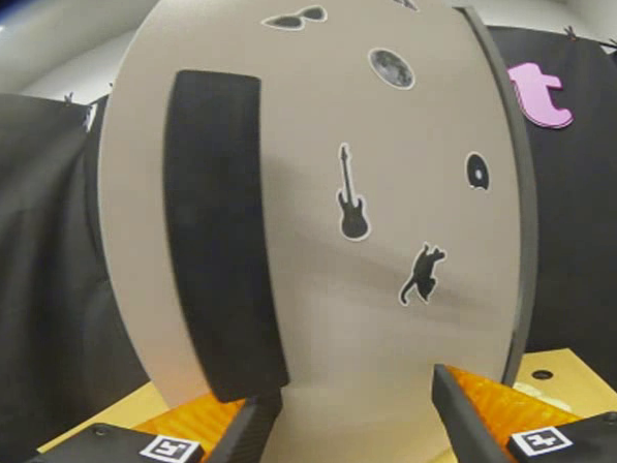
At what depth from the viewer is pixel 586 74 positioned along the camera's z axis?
68.4 centimetres

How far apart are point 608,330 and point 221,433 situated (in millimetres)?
1127

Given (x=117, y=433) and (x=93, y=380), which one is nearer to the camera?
(x=117, y=433)

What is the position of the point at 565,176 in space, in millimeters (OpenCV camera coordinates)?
(709, -202, 740)

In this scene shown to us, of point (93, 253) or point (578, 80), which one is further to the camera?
point (93, 253)

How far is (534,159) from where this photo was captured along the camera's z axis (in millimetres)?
773

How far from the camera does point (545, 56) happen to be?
732 mm

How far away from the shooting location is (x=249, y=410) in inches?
4.50

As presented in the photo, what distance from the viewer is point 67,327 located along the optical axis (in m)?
0.990

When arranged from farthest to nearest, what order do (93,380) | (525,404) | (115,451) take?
(93,380) > (525,404) > (115,451)

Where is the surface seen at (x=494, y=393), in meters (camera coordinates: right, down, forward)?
(0.071, 0.072, 0.103)

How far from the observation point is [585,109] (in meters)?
0.699

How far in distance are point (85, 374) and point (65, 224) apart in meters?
0.655

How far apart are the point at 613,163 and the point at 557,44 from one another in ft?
1.623

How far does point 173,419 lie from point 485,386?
0.123 m

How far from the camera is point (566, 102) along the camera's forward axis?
722 mm

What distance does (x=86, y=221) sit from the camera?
112.4cm
